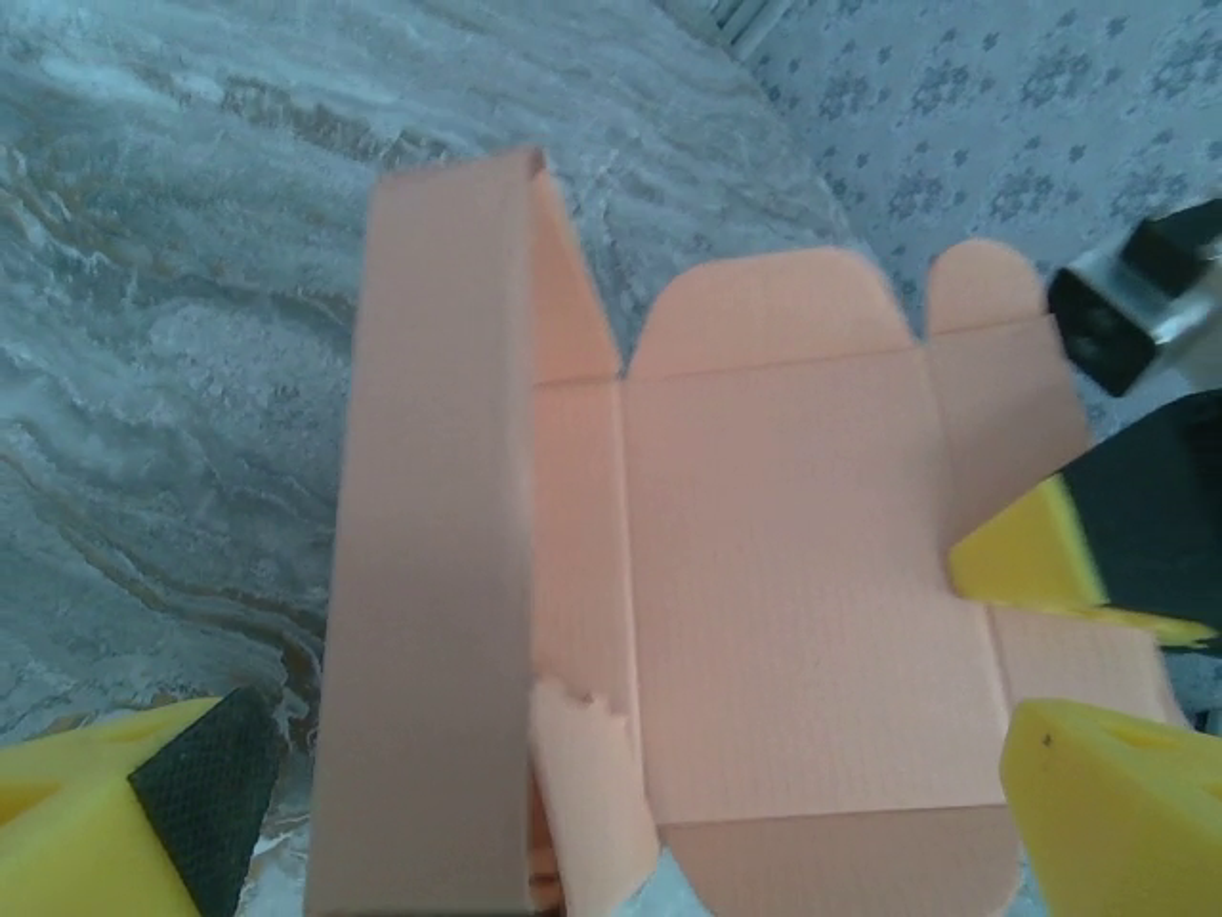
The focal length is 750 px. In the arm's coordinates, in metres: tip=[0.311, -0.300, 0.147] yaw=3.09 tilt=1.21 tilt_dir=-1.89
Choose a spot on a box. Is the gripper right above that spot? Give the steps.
Box: pixel (802, 574)
Spot straight below the gripper: (312, 887)
Error right in the image ≈ 0.100 m
Error up in the image ≈ 0.083 m
Image right, in the arm's axes = (cos(yaw), sin(yaw)) = (cos(3.09), sin(3.09)) = (-0.999, 0.052)
Image up, in the arm's axes = (-sin(yaw), cos(yaw)) = (-0.052, -0.999)
Move = error right × image right + error up × image up = 0.100 × (-0.999, 0.052) + 0.083 × (-0.052, -0.999) = (-0.104, -0.078) m
Goal = tip + move = (0.311, -0.300) + (-0.104, -0.078) = (0.207, -0.378) m
Length of the move = √((-0.104)² + (-0.078)²) = 0.130 m
Lined up (within 0.02 m)? 0.130 ≥ 0.02, so no
